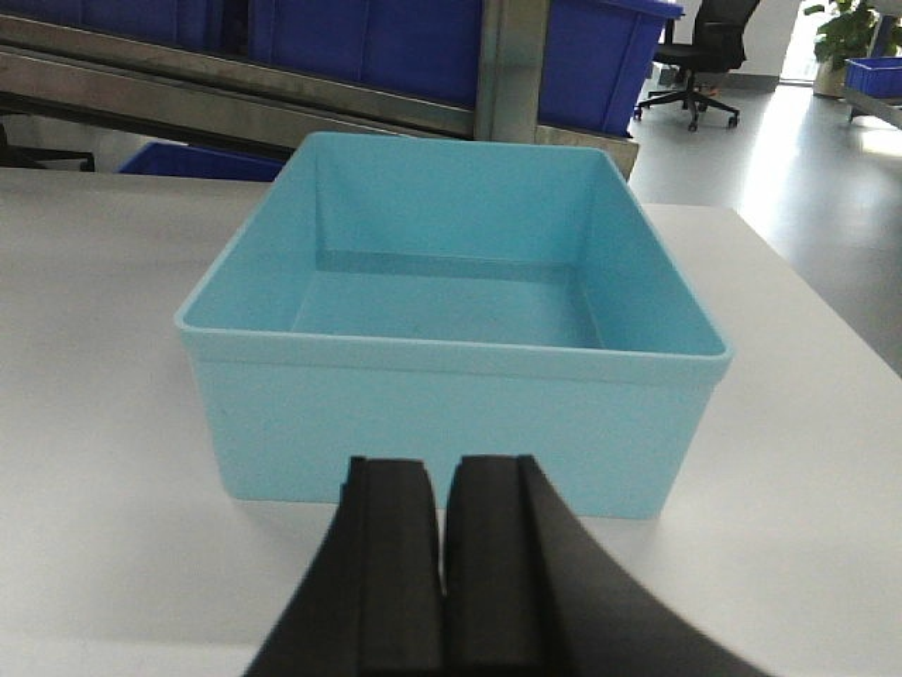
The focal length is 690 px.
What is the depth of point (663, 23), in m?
0.740
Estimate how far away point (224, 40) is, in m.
0.763
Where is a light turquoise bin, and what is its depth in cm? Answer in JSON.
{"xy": [440, 302], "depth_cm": 53.8}
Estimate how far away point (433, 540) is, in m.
0.091
